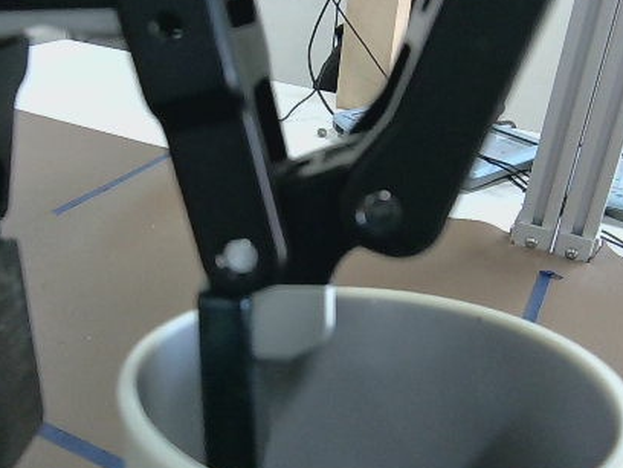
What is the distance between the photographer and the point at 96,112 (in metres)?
1.17

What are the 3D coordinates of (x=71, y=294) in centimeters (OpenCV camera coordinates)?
(-17.4, 4.4, 50.1)

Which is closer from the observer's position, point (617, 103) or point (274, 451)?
point (274, 451)

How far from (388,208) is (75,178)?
0.64 meters

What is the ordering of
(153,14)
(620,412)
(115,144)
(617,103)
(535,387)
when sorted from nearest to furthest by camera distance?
(153,14)
(620,412)
(535,387)
(617,103)
(115,144)

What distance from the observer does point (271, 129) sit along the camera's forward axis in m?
0.11

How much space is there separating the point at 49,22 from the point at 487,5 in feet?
0.19

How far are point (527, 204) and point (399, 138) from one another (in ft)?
1.76

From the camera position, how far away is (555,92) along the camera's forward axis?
0.56m

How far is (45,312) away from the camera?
0.48 meters

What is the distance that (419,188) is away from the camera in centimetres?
9.7

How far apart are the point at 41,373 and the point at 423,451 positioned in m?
0.33

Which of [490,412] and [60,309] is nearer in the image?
[490,412]

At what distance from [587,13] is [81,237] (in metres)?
0.43

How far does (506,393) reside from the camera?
0.477 feet

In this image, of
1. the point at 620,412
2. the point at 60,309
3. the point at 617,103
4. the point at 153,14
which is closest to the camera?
the point at 153,14

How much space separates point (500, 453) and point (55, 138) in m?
0.73

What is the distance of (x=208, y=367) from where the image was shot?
103mm

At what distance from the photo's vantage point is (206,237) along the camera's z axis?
3.99 inches

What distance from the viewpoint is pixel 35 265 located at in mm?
531

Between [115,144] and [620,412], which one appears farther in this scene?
[115,144]

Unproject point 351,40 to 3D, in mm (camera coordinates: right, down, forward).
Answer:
(71, -343, 1253)

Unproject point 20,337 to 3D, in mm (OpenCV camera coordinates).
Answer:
(-52, 18, 124)
